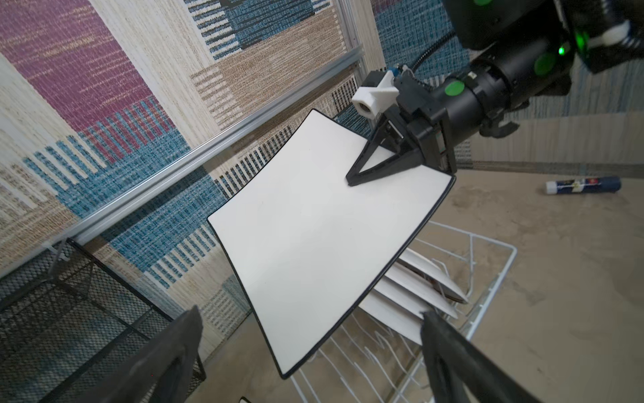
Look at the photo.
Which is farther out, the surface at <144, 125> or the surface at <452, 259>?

surface at <452, 259>

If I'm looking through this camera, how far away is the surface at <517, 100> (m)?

0.202

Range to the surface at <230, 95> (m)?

0.498

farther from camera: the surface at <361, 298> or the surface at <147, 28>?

surface at <147, 28>

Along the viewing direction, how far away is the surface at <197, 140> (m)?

0.469

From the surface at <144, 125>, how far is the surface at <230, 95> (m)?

0.181

